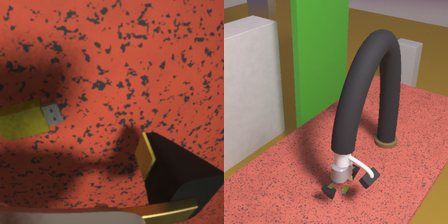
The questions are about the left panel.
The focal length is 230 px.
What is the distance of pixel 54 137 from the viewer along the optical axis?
0.144 metres

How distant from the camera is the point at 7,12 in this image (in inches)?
3.56

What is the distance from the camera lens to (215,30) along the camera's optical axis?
124mm

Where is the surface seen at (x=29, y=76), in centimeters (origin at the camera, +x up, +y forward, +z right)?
(1.9, 11.4, -4.3)

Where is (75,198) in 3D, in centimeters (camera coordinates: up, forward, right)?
(-7.9, 19.6, -3.0)

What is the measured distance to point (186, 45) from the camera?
0.410ft

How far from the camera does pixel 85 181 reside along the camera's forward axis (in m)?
0.182

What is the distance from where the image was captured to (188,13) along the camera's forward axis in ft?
0.372

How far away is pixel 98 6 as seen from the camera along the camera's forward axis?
100mm

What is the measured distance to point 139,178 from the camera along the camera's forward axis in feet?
0.642

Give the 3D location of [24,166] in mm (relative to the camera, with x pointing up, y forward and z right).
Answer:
(-42, 157, -63)

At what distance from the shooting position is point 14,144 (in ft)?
0.462
